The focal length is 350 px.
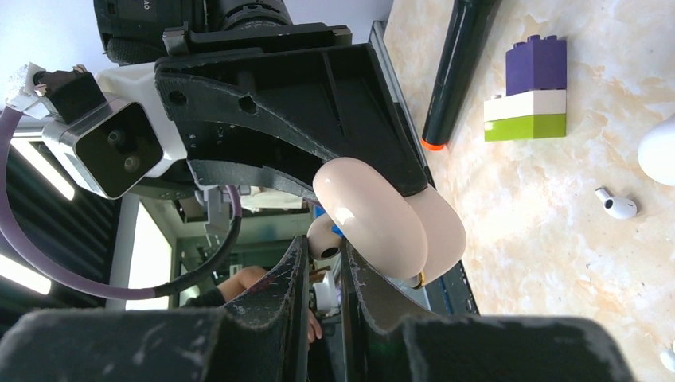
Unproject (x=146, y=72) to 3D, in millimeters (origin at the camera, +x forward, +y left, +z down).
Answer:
(169, 95, -60)

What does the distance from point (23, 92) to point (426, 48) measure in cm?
47.6

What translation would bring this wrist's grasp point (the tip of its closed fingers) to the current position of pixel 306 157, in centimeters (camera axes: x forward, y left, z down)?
(3.1, 1.3, -3.9)

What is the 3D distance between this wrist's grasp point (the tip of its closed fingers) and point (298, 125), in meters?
0.051

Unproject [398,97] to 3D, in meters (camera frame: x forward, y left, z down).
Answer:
(0.617, -0.109, -0.172)

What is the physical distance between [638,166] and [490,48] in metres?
0.197

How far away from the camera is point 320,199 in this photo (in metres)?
0.129

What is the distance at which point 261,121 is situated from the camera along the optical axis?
15.0 centimetres

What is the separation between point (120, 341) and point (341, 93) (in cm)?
14.1

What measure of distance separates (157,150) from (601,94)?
306 millimetres

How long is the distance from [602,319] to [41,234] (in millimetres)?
3862

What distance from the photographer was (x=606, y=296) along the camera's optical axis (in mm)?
258

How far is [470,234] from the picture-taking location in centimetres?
43.1

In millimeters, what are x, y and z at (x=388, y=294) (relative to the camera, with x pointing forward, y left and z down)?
(83, -12, 25)

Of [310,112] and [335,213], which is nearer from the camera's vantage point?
[335,213]

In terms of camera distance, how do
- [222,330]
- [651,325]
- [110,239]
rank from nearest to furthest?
[222,330] → [651,325] → [110,239]

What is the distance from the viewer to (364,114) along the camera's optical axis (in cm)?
15.2

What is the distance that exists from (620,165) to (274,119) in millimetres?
246

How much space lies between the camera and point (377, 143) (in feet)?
0.467

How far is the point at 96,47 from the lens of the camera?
2.054ft

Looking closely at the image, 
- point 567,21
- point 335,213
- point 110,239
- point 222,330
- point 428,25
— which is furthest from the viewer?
point 110,239

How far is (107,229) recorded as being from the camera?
12.180 feet

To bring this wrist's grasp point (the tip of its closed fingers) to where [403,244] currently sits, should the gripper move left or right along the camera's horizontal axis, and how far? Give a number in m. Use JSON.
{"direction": "right", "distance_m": 0.025}

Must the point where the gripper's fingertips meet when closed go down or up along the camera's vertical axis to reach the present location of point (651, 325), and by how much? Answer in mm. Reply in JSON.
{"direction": "down", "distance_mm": 68}

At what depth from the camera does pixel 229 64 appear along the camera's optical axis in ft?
0.499

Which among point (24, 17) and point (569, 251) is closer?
point (569, 251)

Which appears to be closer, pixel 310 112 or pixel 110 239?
pixel 310 112
